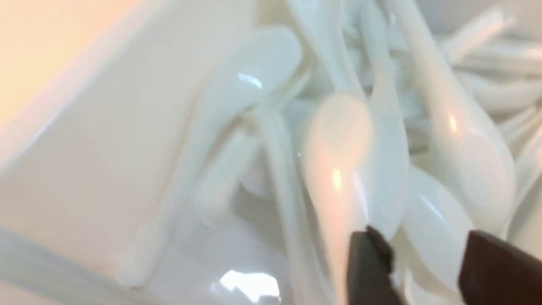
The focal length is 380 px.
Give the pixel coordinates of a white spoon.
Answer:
(435, 237)

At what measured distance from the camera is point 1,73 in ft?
0.664
